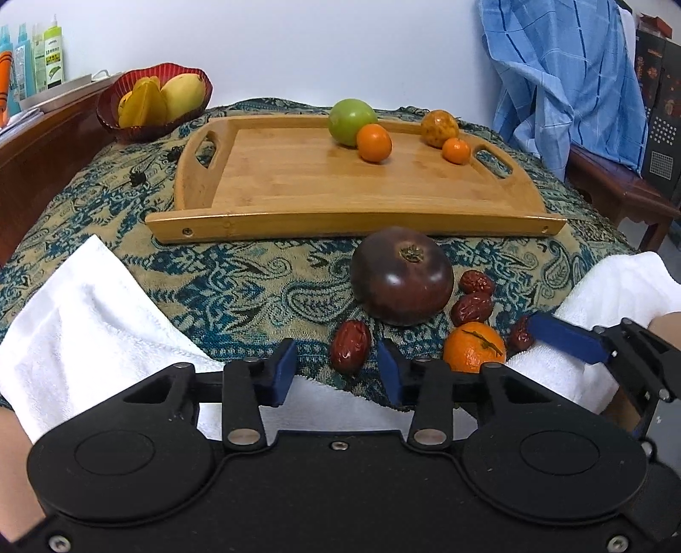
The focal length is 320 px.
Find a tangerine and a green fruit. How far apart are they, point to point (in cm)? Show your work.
Tangerine: at (374, 144), depth ~ 31.6 cm
Green fruit: at (351, 114), depth ~ 33.2 cm
Difference across the image ~ 5.1 cm
Depth difference = 33.2 - 31.6 = 1.6 cm
Straight-line distance = sqrt(difference across the image**2 + depth difference**2) = sqrt(5.1**2 + 1.6**2) = 5.3 cm
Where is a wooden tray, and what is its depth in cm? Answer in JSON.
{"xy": [277, 177], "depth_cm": 29.4}
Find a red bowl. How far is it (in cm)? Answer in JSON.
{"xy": [107, 104], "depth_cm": 39.9}
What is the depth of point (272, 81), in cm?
65.2
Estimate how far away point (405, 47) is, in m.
0.64
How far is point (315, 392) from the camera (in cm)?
15.2
